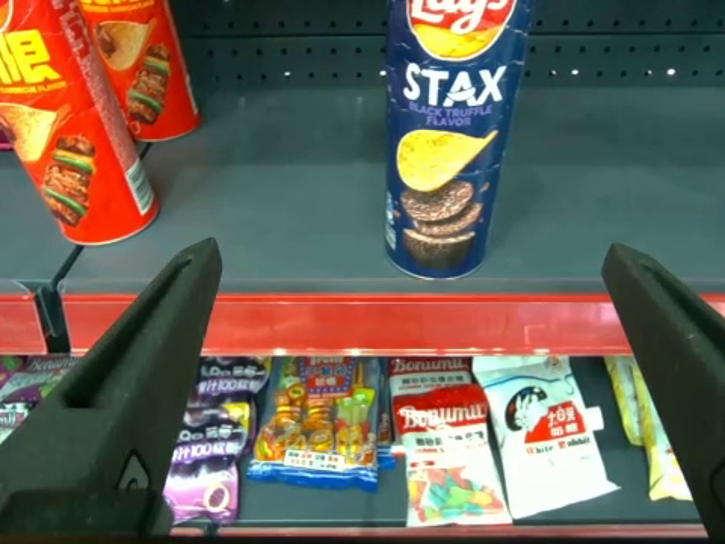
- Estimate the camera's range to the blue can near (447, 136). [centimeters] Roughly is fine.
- 23 centimeters.
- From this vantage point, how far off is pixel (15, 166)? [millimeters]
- I'd say 418 millimeters.
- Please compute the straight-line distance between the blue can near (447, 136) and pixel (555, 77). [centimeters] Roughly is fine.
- Around 34 centimeters.
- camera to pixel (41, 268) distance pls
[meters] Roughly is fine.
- 0.33 meters from the camera.
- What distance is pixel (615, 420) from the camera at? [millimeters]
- 657 millimeters, roughly.
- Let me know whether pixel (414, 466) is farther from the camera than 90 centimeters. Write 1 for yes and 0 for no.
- 0
